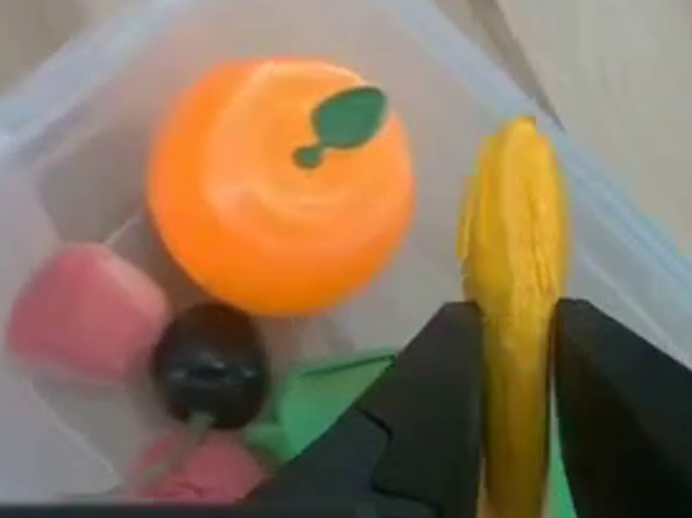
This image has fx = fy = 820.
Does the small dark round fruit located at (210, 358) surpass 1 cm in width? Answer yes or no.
yes
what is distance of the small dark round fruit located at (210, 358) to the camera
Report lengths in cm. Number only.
15.9
